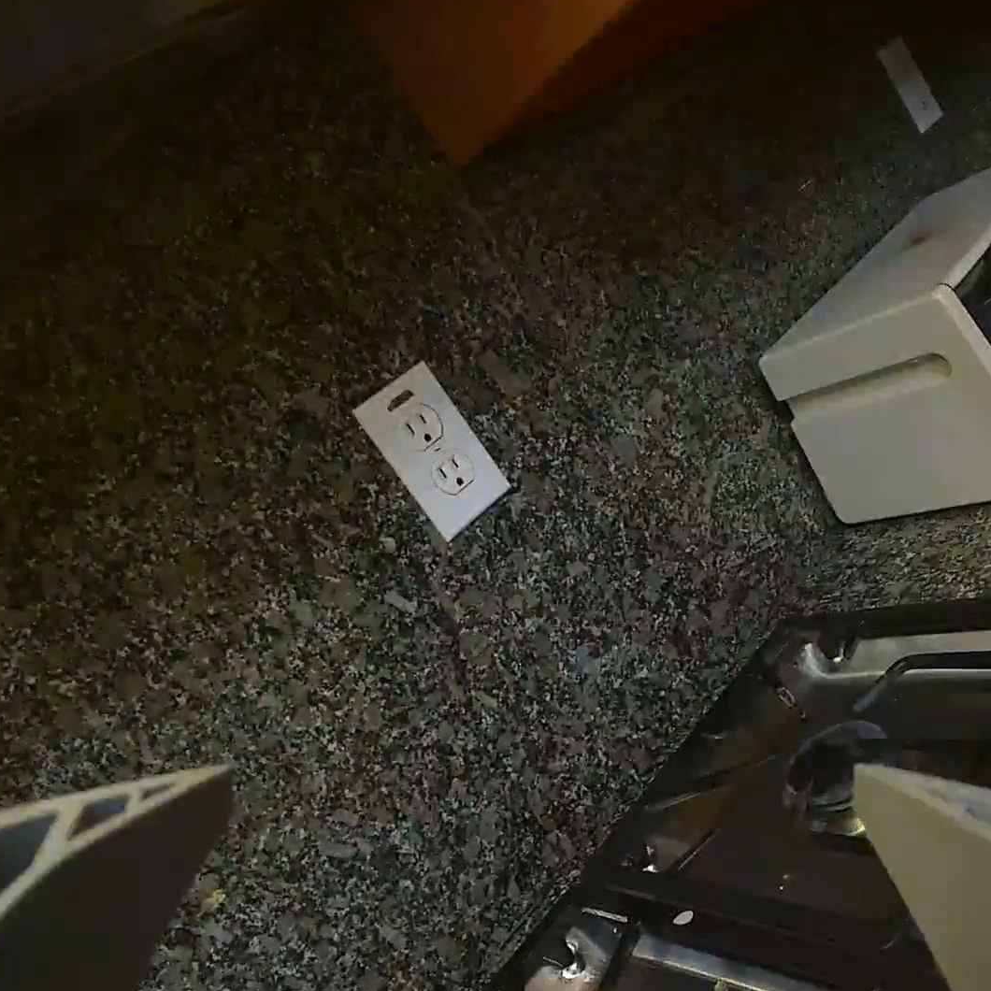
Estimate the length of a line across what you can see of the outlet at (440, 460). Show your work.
Real span ≈ 11.1 cm
Opposite edges: (387, 385), (478, 513)
Span in pixels = √((478 - 387)² + (513 - 385)²) = 157 px
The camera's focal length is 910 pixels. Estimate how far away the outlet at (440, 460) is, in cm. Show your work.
Depth = focal length × real span / span in pixels = 910 × 11.1 / 157 = 64.3 cm
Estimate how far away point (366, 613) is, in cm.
60.5
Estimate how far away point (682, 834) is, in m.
0.580
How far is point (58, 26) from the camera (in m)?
0.471
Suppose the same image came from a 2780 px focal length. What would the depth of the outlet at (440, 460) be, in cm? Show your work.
Depth = focal length × real span / span in pixels = 2780 × 11.1 / 157 = 196.5 cm
